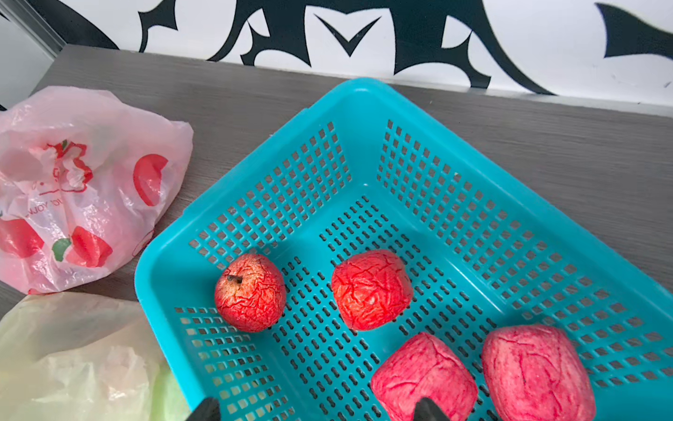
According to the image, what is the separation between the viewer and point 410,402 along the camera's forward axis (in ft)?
0.685

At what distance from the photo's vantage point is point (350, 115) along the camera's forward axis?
0.293 metres

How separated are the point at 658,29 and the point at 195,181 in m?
0.513

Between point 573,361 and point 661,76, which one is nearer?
point 573,361

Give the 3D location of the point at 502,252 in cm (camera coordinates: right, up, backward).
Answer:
(13.1, -3.2, -25.4)

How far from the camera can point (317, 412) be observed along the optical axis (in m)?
0.267

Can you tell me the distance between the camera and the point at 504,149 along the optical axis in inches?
14.11

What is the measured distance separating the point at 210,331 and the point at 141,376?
0.054 meters

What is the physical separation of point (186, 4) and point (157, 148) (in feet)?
0.830

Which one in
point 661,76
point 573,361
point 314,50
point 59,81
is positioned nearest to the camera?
point 573,361

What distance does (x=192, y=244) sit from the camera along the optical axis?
258mm

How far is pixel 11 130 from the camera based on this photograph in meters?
0.271

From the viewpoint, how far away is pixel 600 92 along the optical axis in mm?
379

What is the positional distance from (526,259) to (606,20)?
24.9 cm

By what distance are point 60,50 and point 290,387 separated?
74.5cm

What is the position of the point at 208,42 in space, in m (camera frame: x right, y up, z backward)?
(-0.201, 0.241, -0.498)

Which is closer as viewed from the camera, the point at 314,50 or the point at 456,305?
the point at 456,305

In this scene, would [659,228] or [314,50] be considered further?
[314,50]

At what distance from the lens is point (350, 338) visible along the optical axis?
0.955 ft

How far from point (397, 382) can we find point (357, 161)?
19.8 centimetres

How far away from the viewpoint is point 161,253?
0.243m

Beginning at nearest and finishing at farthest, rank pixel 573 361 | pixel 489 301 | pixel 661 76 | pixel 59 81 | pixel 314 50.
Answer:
1. pixel 573 361
2. pixel 489 301
3. pixel 661 76
4. pixel 314 50
5. pixel 59 81

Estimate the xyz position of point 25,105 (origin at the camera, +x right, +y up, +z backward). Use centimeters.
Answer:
(-28.2, 8.8, -27.8)
